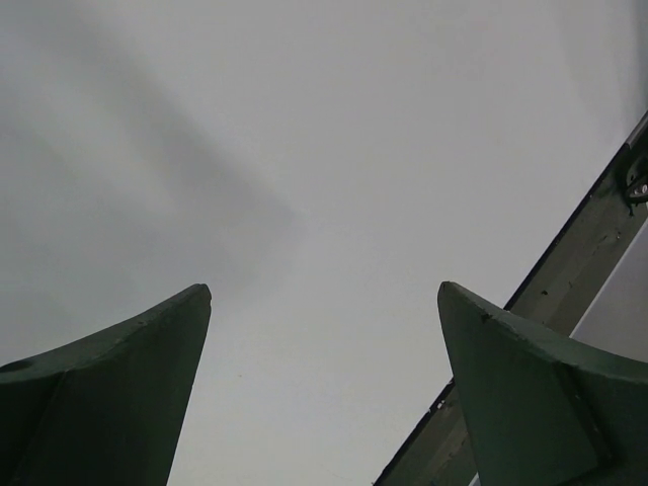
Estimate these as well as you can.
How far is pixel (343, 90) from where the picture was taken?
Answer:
Roughly 22.3 cm.
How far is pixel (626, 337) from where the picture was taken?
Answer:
Maybe 53.5 cm.
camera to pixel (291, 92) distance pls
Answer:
Roughly 20.7 cm.
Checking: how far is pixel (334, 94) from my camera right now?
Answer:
Around 22.0 cm.
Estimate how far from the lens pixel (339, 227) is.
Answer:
It's 24.4 cm away.
